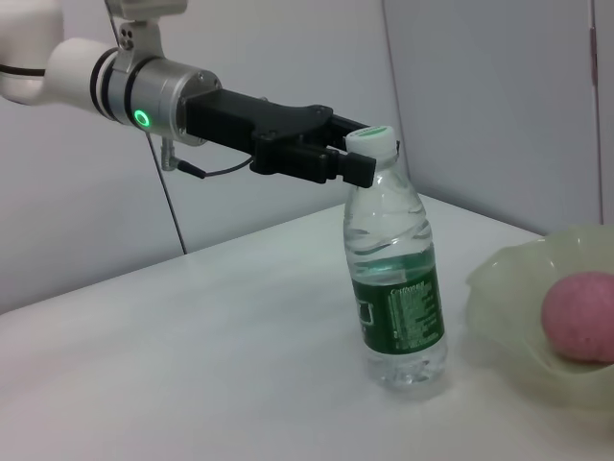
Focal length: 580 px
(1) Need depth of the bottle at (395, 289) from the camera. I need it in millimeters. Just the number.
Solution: 378
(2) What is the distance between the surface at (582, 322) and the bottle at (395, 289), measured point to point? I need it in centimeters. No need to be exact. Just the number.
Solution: 12
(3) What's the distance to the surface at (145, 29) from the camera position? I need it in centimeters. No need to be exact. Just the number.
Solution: 41
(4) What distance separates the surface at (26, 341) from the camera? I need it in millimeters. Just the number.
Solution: 640
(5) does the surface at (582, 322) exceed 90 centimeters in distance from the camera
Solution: No
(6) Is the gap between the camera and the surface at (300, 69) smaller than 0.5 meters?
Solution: No
